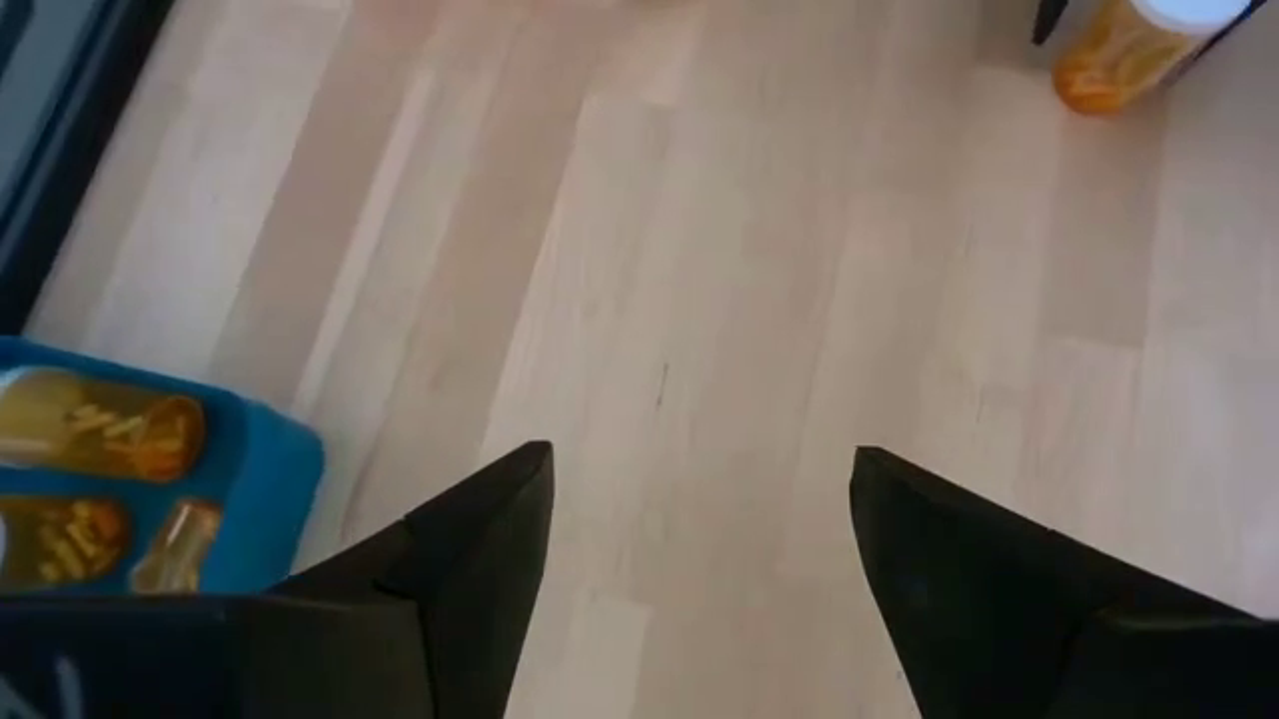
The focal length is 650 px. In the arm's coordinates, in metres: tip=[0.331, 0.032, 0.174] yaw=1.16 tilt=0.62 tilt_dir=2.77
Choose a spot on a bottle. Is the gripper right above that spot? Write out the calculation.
Bottle: at (86, 426)
Where the gripper would land: (682, 520)
Error right in the image ≈ -0.238 m
Error up in the image ≈ 0.036 m
Image right, in the arm's axes = (cos(yaw), sin(yaw)) = (cos(1.16), sin(1.16)) = (0.399, 0.917)
Image up, in the arm's axes = (-sin(yaw), cos(yaw)) = (-0.917, 0.399)
Move = error right × image right + error up × image up = -0.238 × (0.399, 0.917) + 0.036 × (-0.917, 0.399) = (-0.128, -0.204) m
Target = tip + move = (0.331, 0.032) + (-0.128, -0.204) = (0.203, -0.172) m
Length of the move = √((-0.128)² + (-0.204)²) = 0.241 m
Lined up (within 0.02 m)? 0.241 ≥ 0.02, so no
